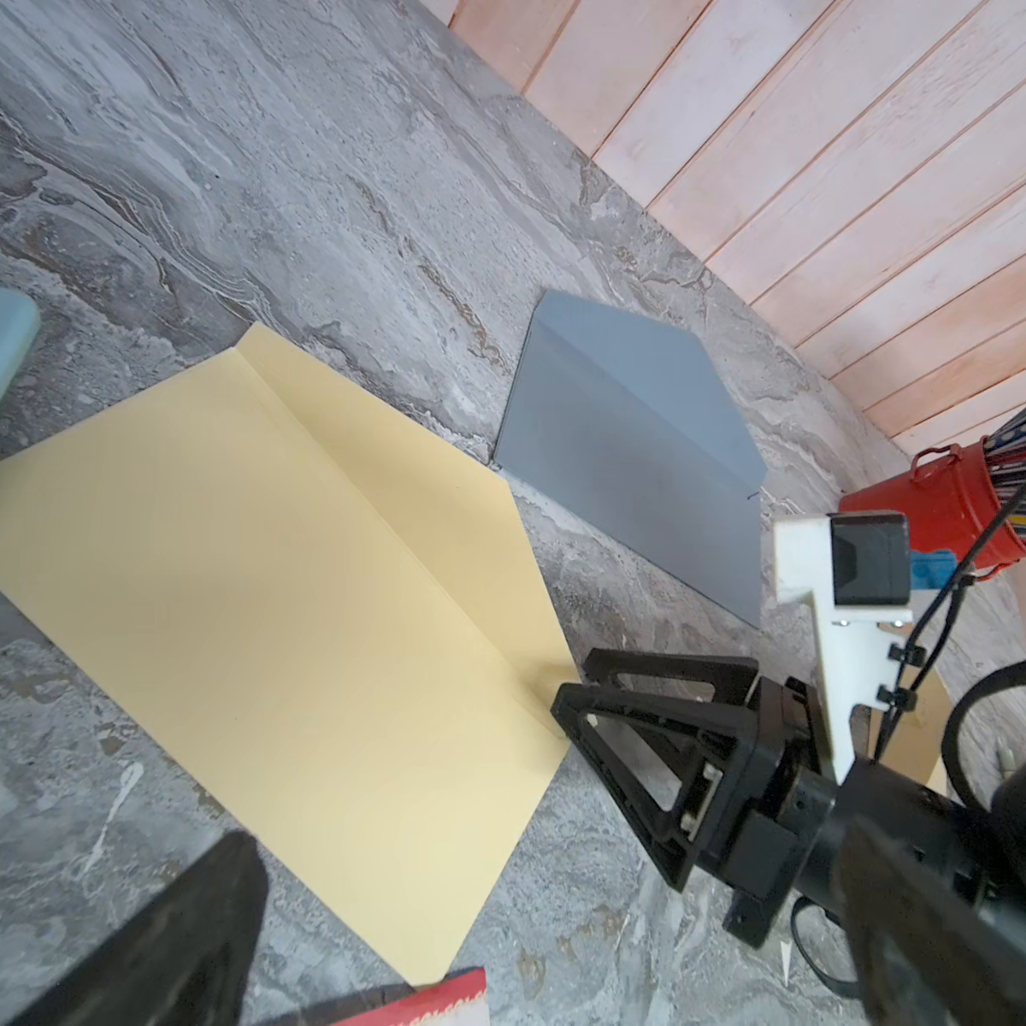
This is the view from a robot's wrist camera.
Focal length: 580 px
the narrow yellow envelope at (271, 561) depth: 21.6 centimeters
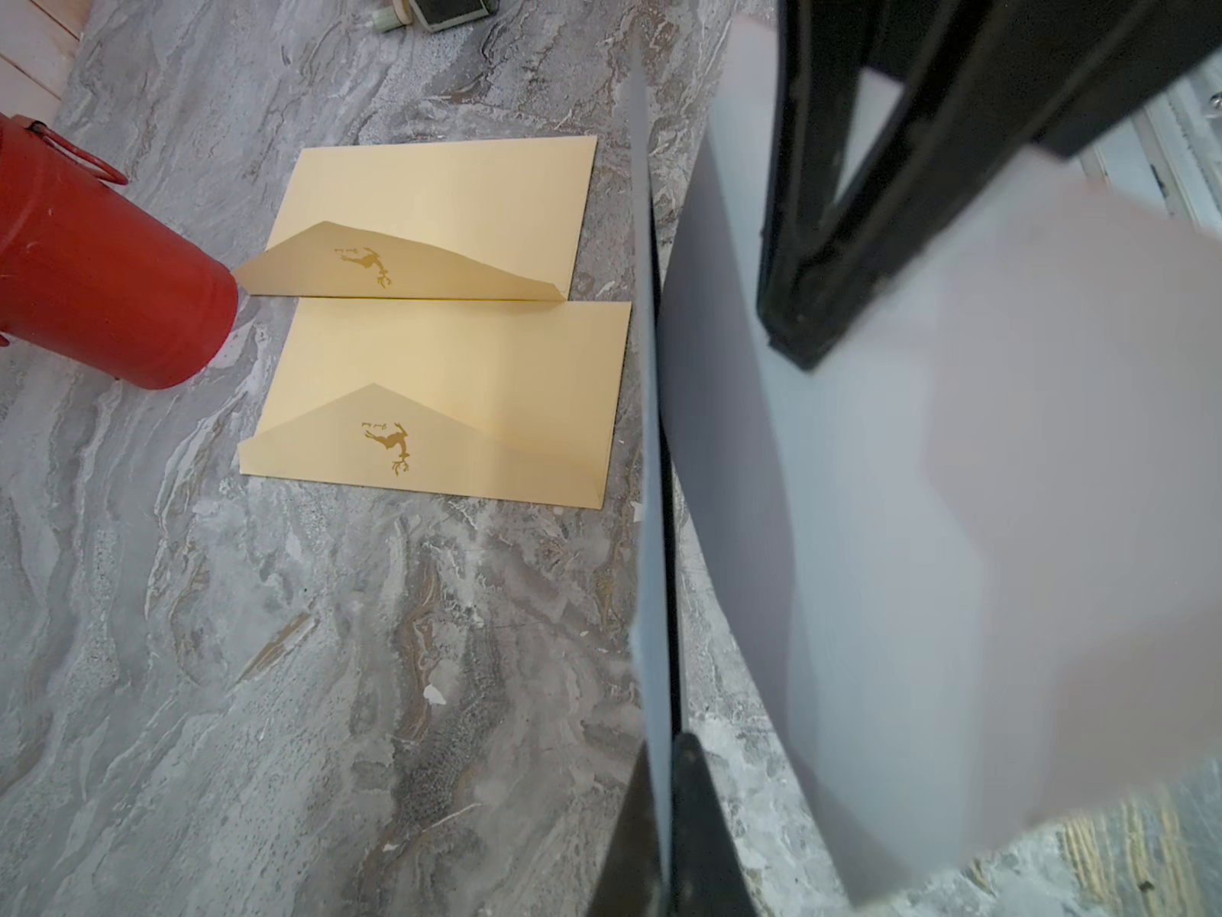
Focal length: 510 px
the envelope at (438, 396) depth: 28.7 centimeters
